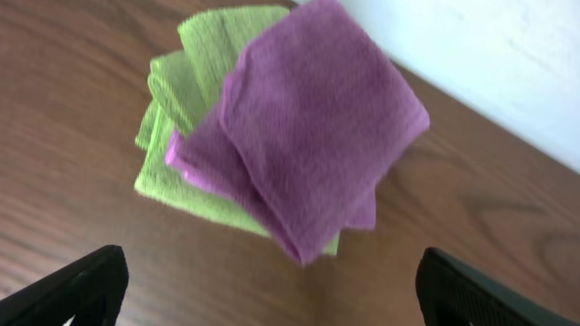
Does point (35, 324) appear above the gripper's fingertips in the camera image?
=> no
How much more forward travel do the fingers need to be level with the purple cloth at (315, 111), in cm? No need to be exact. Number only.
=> 12
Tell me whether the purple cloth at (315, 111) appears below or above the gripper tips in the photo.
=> above
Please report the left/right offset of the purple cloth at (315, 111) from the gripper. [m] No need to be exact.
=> right: 0.03
